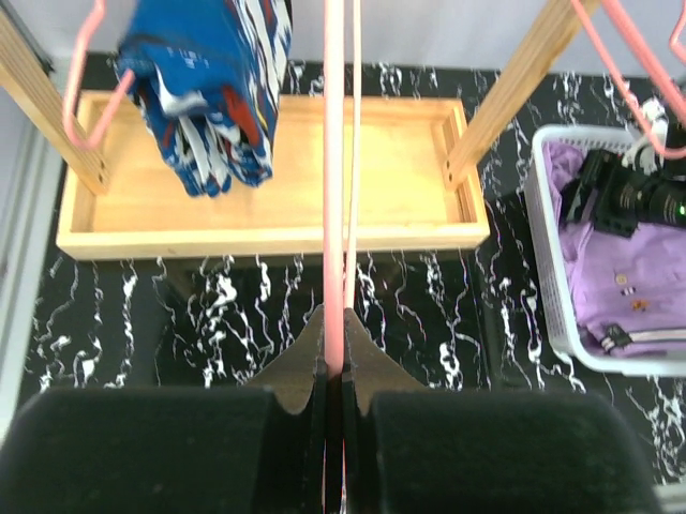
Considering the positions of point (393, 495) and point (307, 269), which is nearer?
point (393, 495)

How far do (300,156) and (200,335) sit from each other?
30.3cm

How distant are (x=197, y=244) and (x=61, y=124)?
0.199 m

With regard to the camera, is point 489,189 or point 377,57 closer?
point 489,189

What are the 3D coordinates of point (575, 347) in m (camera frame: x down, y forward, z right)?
(0.102, 0.487, 0.271)

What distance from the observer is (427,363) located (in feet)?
1.853

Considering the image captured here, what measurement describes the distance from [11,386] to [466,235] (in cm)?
60.7

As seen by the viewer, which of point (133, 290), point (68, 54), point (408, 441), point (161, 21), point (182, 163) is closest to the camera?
point (408, 441)

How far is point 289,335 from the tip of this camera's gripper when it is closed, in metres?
0.419

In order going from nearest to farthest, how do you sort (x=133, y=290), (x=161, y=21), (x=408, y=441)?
(x=408, y=441) → (x=161, y=21) → (x=133, y=290)

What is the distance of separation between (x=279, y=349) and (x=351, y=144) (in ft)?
1.103

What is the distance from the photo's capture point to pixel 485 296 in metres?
0.610

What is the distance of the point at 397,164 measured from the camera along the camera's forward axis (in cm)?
66.4

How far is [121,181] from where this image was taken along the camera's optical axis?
59.5 cm

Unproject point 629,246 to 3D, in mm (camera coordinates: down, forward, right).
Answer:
(-21, 622, 429)

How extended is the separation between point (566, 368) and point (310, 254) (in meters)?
0.398

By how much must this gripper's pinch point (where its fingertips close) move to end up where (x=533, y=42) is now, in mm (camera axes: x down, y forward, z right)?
(-244, 276, 196)

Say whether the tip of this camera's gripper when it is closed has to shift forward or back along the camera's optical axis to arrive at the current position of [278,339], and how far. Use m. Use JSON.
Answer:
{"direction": "forward", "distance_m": 0.401}

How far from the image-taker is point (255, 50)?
0.373 meters

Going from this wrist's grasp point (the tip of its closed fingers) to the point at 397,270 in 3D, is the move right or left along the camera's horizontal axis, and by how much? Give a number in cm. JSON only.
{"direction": "right", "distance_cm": 7.8}

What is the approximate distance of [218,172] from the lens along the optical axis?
45.3 centimetres

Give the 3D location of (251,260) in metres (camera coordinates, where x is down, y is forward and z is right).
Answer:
(0.000, 0.585, -0.130)

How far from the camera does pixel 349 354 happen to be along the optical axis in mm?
96

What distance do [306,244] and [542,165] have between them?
345mm

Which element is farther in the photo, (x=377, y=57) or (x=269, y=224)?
(x=377, y=57)

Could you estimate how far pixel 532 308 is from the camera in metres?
0.613

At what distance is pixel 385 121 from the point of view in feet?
2.231
